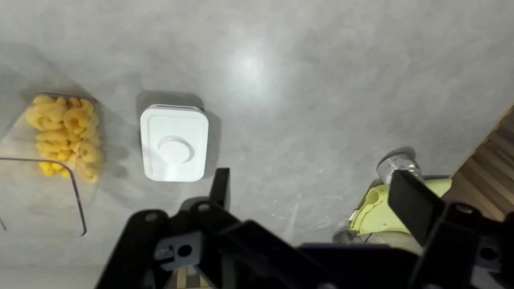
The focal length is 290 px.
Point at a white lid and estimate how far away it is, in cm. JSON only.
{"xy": [174, 125], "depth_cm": 46.8}
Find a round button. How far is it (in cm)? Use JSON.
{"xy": [175, 151], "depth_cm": 49.3}
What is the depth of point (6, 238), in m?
0.635
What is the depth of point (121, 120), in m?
0.486
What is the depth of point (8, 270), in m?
0.704
